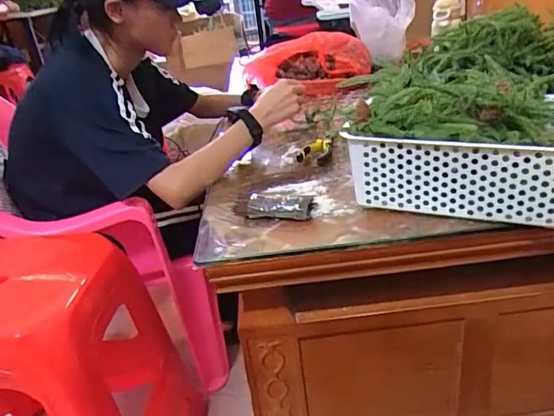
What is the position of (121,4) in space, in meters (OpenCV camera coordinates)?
(-0.275, -0.359, 0.850)

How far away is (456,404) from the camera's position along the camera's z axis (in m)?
0.830

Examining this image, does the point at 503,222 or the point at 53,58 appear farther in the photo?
the point at 53,58

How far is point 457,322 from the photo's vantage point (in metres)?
0.740

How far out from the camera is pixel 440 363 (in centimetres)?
78.9

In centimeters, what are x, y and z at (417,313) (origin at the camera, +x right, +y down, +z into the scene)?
(21.0, 15.8, 72.3)

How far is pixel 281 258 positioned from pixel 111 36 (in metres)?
0.546

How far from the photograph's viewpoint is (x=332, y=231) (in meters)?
0.676

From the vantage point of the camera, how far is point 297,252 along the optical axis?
63.0cm

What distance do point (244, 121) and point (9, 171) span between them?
490mm

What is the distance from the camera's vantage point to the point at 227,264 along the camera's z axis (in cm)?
63.4

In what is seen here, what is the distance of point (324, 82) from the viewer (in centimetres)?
133.0

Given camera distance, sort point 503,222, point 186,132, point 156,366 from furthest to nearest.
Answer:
1. point 186,132
2. point 156,366
3. point 503,222

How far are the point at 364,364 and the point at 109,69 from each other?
687 mm

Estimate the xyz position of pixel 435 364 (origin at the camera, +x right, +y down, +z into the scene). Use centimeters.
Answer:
(26.0, 25.6, 78.8)

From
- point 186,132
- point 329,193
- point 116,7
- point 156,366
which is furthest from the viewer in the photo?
point 186,132

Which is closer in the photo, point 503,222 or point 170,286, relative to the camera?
point 503,222

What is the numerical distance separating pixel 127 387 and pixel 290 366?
43.1 centimetres

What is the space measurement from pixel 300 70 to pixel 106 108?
28.62 inches

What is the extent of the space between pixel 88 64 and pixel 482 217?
2.357ft

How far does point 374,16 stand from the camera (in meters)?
1.308

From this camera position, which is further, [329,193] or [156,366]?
[156,366]

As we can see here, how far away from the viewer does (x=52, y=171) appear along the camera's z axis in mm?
931
